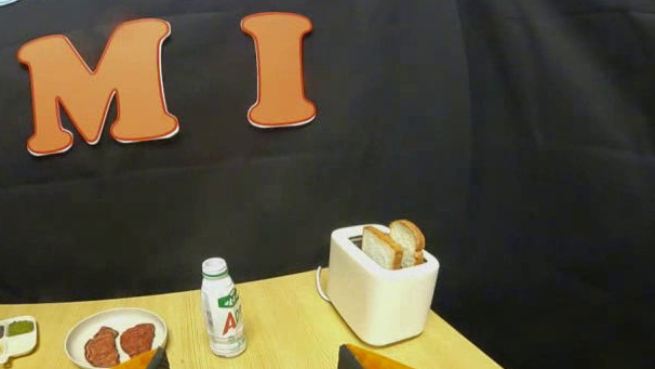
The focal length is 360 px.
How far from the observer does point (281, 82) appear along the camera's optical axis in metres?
0.744

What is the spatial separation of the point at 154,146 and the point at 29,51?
40.7cm

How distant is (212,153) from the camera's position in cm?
72.6

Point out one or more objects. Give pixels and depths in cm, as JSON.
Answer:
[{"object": "small bottle", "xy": [223, 321], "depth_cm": 46.0}, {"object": "divided seasoning dish", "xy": [7, 335], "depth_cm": 40.1}]

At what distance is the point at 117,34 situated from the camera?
22.59 inches

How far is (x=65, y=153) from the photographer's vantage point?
1.941ft

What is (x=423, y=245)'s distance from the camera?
1.642 feet

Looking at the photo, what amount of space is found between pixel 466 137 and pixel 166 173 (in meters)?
0.811

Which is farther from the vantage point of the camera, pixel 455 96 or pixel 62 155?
pixel 455 96

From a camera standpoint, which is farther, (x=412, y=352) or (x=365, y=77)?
(x=365, y=77)

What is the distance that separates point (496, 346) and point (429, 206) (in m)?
0.510

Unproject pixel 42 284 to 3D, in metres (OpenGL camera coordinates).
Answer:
(-0.711, -0.290, -0.624)

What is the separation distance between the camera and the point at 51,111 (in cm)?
55.4

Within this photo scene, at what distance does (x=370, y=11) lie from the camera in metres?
0.781

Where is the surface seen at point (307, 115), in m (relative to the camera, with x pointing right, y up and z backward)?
(-0.042, 0.180, -0.784)

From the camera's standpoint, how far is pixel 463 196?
98.7cm

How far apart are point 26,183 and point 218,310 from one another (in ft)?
1.889

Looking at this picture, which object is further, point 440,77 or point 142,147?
point 440,77
